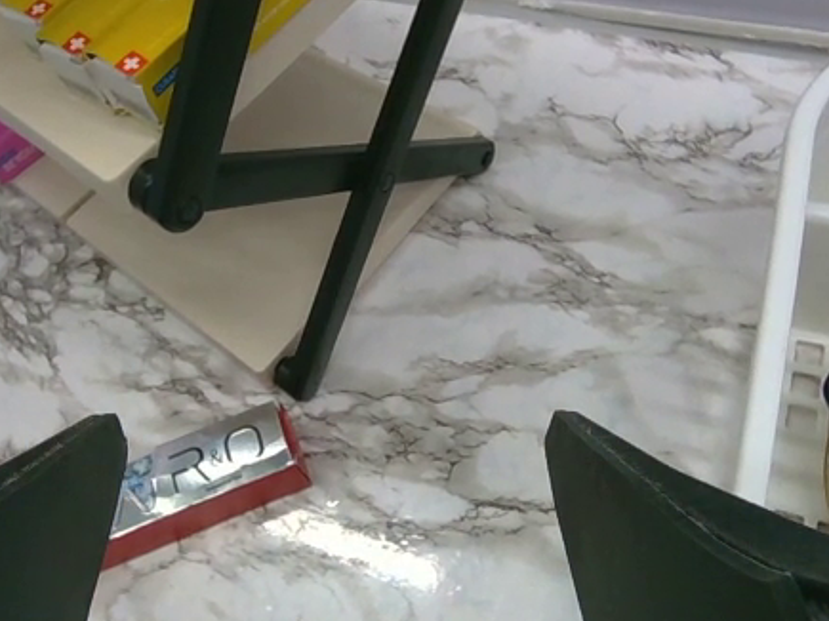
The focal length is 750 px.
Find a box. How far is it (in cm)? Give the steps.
Pixel: (239, 465)
Edge pixels: (175, 442), (210, 527)
Apparent span = sqrt((210 - 175)^2 + (527 - 442)^2) = 92 px
Actual span: about 5.9 cm
Depth = focal length * actual span / apparent span = 750 * 5.9 / 92 = 48.1 cm
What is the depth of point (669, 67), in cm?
58.2
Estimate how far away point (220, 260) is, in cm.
54.9
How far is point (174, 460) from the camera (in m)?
0.47
